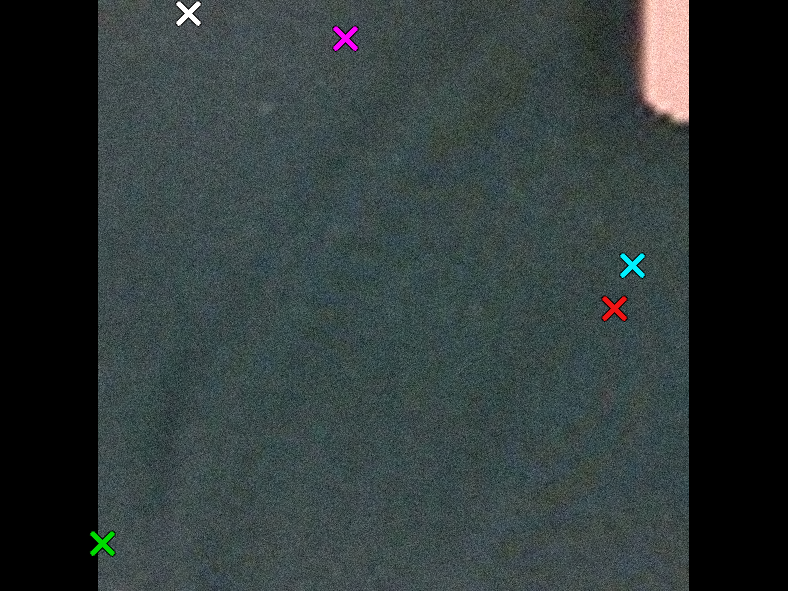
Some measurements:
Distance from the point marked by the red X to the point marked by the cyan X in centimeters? roughly 1.3 cm
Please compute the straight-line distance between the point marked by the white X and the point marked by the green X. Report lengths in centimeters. roughly 18.0 cm
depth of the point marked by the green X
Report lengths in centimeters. roughly 36.5 cm
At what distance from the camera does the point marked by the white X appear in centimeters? roughly 35.1 cm
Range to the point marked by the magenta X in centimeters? roughly 33.7 cm
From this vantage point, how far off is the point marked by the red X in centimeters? roughly 31.4 cm
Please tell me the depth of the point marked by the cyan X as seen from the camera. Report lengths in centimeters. roughly 31.2 cm
